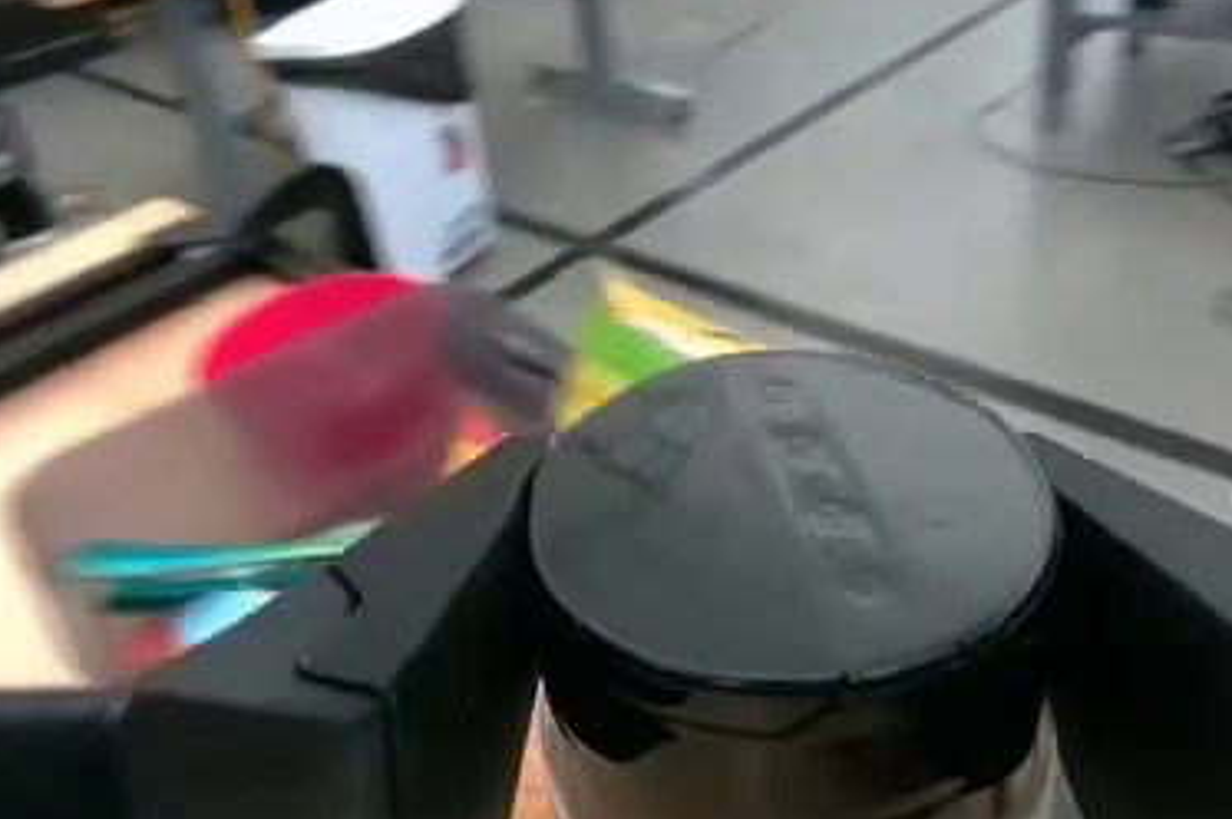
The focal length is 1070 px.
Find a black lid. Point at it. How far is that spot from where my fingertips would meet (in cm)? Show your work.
Where the fingertips would meet: at (771, 478), depth ≈ 10.9 cm
Black lid: at (794, 533), depth ≈ 8.6 cm
Ahead = object depth − fingertip depth = 8.6 − 10.9 = -2.3 cm
Right of the fingertips ≈ 0.0 cm
Down from the fingertips ≈ 0.1 cm
Distance = √(ahead² + right² + down²) = √((-2.3)² + 0.0² + 0.1²) = 2.3 cm
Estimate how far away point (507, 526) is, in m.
0.083
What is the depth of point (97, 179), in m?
3.233
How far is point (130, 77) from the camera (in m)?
4.183
